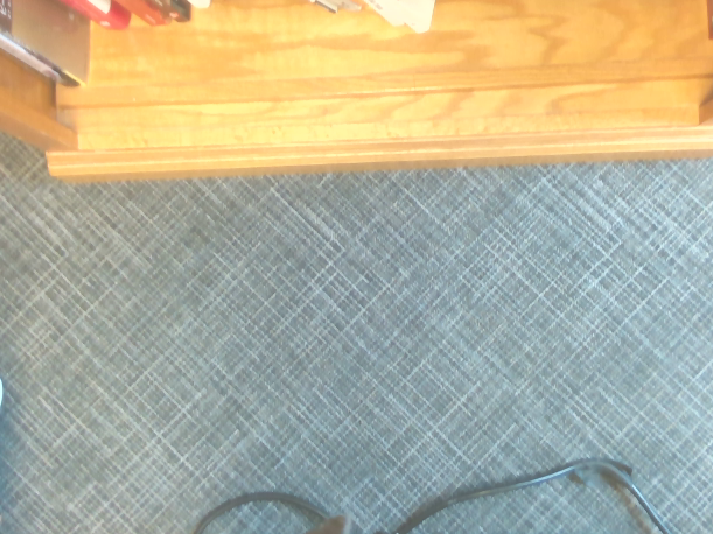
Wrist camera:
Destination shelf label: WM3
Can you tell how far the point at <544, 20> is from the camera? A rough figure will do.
About 295 mm
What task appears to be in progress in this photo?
No specific task is evident; the camera is simply viewing the floor in front of a wooden shelf.
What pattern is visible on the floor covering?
Light crosshatched diagonal lines
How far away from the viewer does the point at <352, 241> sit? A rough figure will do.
About 323 mm
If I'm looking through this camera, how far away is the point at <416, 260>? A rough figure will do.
About 322 mm
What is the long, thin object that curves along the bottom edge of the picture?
It is a dark cable or cord.
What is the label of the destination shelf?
The destination shelf is labelled WM3.
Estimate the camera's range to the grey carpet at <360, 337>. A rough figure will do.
About 321 mm
